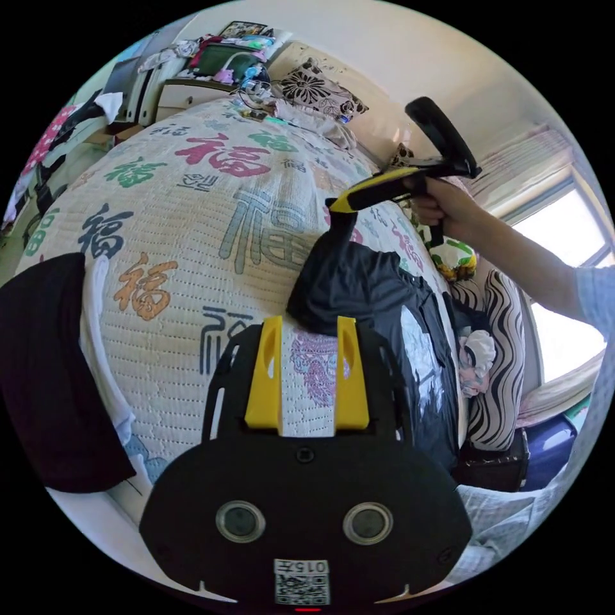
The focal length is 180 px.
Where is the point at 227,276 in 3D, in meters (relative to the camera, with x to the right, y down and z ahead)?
(-0.097, -0.042, 0.192)

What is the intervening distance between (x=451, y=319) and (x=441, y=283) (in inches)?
10.34

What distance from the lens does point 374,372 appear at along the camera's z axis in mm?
80

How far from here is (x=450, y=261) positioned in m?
0.87

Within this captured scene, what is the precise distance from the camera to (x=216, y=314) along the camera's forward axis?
17.1cm

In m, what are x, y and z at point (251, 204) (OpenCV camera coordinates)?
(-0.097, -0.175, 0.251)

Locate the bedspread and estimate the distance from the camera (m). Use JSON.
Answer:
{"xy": [192, 213], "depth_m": 0.187}

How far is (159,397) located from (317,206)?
1.396ft

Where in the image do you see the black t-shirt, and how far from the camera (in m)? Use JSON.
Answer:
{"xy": [384, 321], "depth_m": 0.350}

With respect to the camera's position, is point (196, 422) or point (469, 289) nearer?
point (196, 422)

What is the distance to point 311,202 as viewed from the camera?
0.35 m

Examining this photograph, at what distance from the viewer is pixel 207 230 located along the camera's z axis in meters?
0.19

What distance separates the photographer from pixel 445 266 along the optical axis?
90.3 centimetres

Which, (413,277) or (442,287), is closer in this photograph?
(413,277)

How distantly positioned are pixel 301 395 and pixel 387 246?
50.5 cm

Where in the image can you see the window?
[564,346]

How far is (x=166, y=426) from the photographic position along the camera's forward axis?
0.11 meters

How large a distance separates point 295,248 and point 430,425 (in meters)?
0.54

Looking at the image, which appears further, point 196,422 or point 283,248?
point 283,248

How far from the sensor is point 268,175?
307 millimetres
